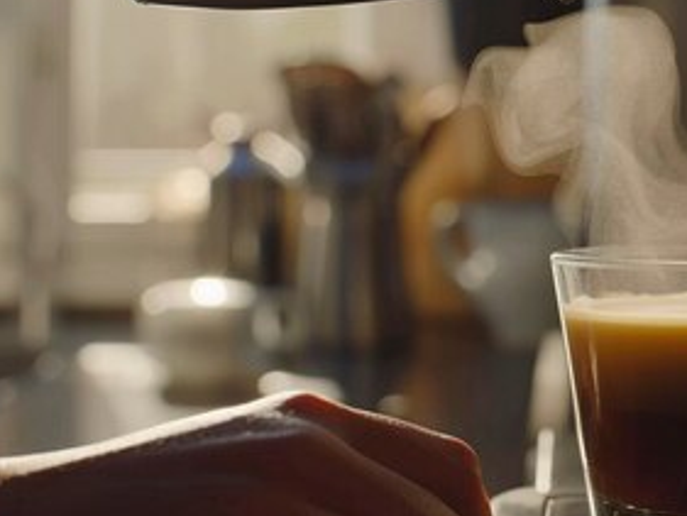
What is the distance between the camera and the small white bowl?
roughly 126cm

